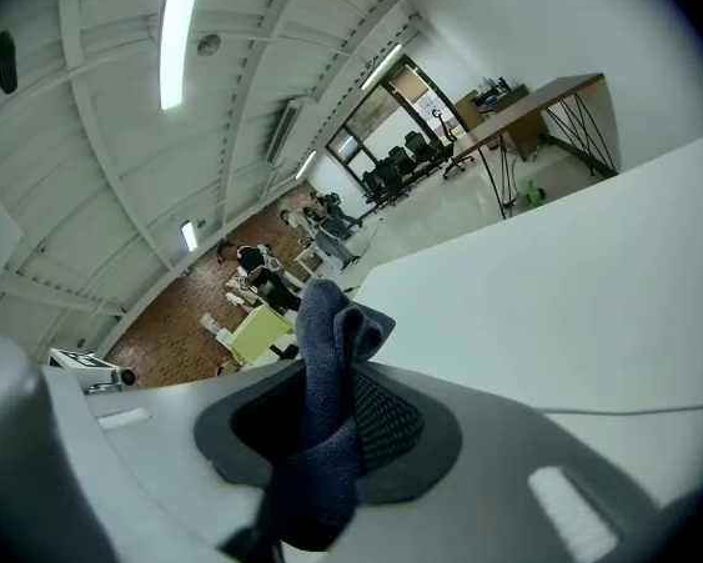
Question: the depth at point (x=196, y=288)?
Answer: About 364.7 cm from the camera.

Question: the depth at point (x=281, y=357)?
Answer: About 233.7 cm from the camera.

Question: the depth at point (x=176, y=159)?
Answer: About 157.4 cm from the camera.

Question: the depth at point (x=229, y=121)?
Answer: About 181.5 cm from the camera.

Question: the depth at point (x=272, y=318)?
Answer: About 211.3 cm from the camera.

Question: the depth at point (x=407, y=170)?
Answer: About 448.0 cm from the camera.

